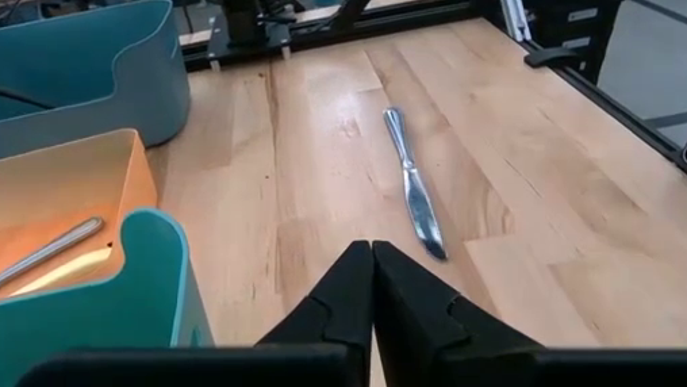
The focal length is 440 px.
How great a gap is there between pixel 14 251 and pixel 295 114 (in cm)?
31.6

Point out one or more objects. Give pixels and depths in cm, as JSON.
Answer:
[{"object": "silver table knife", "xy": [411, 187], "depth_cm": 39.3}]

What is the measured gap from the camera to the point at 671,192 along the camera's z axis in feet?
1.159

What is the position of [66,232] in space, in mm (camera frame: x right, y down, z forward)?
(-251, 35, 389)

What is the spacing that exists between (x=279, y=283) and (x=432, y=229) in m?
0.126

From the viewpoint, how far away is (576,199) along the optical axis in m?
0.359

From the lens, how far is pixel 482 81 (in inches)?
20.88

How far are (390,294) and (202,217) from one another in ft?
1.146

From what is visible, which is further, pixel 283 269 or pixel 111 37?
pixel 111 37

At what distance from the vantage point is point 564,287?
29.8 cm

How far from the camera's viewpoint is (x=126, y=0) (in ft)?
6.195

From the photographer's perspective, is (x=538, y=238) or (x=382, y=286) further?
(x=538, y=238)

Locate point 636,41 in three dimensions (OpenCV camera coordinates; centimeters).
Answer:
(159.7, -83.1, 239.9)

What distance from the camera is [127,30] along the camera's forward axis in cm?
54.2

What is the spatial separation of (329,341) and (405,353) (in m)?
0.018

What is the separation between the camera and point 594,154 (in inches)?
15.76

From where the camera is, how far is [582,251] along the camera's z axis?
0.319m

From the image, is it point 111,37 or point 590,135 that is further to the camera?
point 111,37
